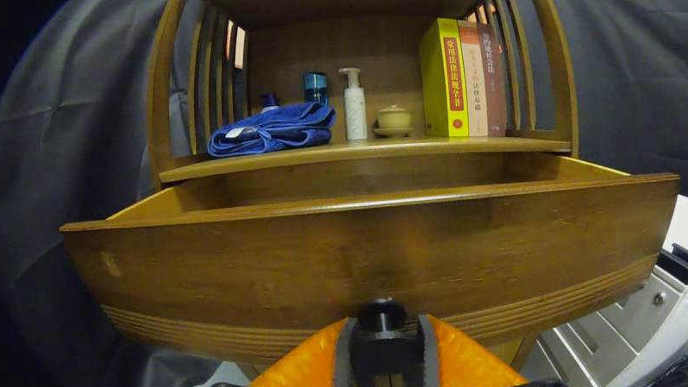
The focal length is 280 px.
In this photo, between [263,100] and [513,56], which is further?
[263,100]

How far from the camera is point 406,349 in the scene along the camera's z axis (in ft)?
0.351

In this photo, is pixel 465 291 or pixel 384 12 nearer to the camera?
pixel 465 291

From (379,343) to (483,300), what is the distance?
75 mm

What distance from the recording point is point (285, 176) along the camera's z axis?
0.428m

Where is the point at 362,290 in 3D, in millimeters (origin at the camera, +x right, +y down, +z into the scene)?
(9, 58, 141)

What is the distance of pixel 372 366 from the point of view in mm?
108

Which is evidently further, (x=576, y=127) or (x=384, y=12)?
(x=384, y=12)

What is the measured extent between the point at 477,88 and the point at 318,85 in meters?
0.329

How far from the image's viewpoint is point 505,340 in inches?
5.73

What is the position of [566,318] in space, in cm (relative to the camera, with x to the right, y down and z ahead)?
(16.4, 10.8, 14.3)

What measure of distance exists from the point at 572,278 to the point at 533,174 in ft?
0.759

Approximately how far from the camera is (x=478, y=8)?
0.464 metres

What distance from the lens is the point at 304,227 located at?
0.441 feet

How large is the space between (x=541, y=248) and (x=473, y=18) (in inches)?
27.15

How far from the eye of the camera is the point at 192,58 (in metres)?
0.389

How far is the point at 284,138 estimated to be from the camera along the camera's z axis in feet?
1.332
